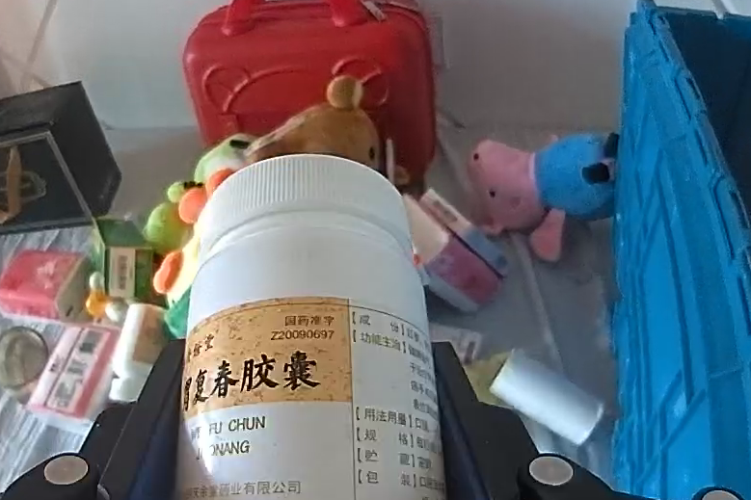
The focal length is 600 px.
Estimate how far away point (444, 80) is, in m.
0.793
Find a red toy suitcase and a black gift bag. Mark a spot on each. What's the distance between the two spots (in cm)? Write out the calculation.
Red toy suitcase: at (312, 64), depth ~ 63.6 cm
Black gift bag: at (23, 160), depth ~ 72.4 cm
Offset across the image ~ 39.3 cm
Depth offset = 72.4 - 63.6 = 8.8 cm
Straight-line distance = sqrt(offset across the image**2 + depth offset**2) = sqrt(39.3**2 + 8.8**2) = 40.3 cm
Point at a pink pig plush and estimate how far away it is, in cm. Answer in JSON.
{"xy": [534, 179], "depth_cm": 60.5}
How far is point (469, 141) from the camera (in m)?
0.792
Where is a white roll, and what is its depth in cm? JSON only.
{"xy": [549, 391], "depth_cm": 46.0}
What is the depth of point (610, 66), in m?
0.715
